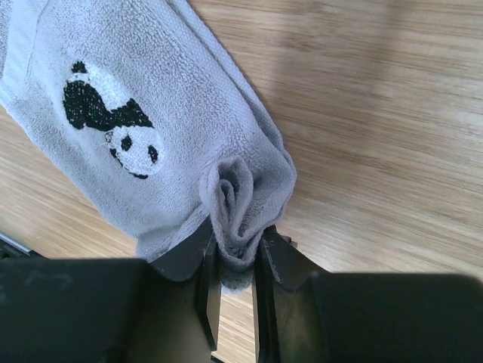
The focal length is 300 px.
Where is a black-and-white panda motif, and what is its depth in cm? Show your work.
Position in the image: (93, 92)
Endpoints: (68, 81), (160, 157)
Span in pixels = sqrt((160 - 68)^2 + (157 - 81)^2) = 119 px
Physical span ≈ 6.3 cm
Distance = focal length * physical span / span in pixels = 300 * 6.3 / 119 = 15.9 cm
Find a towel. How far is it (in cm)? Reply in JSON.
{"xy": [124, 88], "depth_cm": 13.9}
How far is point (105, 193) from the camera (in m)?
0.18
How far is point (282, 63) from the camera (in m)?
0.12
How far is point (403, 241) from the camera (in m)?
0.13
